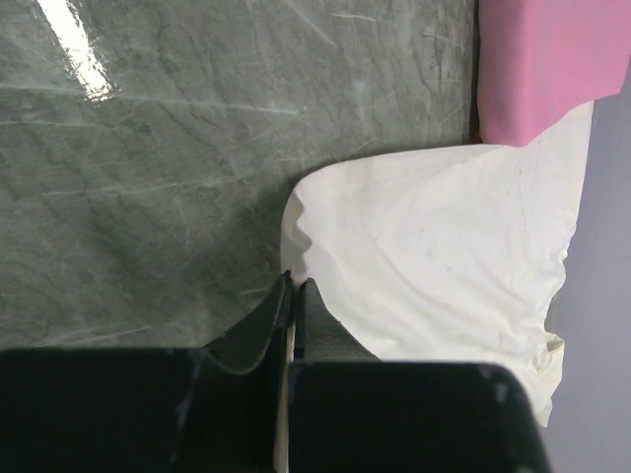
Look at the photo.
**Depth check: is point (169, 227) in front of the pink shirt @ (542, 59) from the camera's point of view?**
Yes.

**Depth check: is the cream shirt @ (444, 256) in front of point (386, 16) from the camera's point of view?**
No.

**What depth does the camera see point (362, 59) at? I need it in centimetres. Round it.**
Somewhere near 21 centimetres.

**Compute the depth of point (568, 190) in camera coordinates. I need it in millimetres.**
It's 429 millimetres away.

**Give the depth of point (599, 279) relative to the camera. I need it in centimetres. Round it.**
53 centimetres, roughly.

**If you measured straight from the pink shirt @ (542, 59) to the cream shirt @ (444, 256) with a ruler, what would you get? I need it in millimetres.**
It comes to 160 millimetres.

